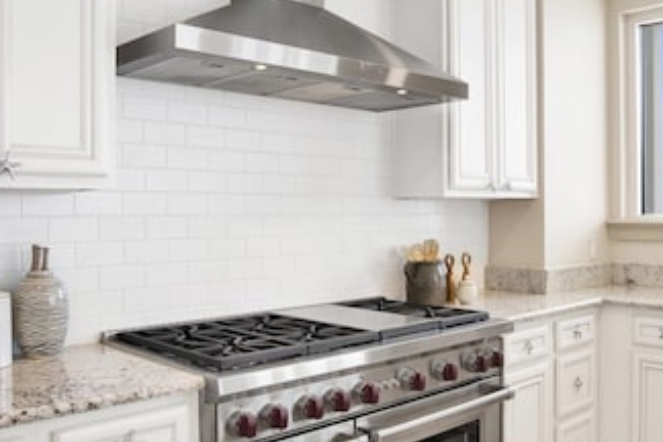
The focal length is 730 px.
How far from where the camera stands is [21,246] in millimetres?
2372

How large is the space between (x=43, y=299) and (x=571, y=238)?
8.89 ft

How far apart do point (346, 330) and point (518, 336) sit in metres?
0.93

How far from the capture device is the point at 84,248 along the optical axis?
2504 millimetres

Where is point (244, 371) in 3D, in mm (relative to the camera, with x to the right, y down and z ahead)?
(-238, 420, 2087)

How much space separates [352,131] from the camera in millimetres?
3300

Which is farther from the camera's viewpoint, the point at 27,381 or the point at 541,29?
the point at 541,29

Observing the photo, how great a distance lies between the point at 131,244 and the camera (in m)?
2.61

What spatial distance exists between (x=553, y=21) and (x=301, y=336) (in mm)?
2320

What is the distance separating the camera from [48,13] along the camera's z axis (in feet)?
6.77

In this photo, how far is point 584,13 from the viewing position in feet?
13.1

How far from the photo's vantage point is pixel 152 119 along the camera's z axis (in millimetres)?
2650

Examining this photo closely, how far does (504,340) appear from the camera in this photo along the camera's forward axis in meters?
2.97

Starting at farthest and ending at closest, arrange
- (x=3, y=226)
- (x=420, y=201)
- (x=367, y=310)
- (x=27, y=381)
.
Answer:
1. (x=420, y=201)
2. (x=367, y=310)
3. (x=3, y=226)
4. (x=27, y=381)

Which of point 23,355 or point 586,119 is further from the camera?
point 586,119

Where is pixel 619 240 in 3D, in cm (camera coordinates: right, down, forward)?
(168, 11, 415)

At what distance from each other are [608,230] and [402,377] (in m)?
2.22

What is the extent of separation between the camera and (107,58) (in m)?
2.17

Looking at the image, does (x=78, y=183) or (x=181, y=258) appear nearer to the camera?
(x=78, y=183)

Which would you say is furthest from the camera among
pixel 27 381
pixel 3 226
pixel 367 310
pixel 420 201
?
pixel 420 201

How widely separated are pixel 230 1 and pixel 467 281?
1644 mm

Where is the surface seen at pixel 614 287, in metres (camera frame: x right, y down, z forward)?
(1.59, 0.37, 4.00)

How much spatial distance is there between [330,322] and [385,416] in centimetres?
43
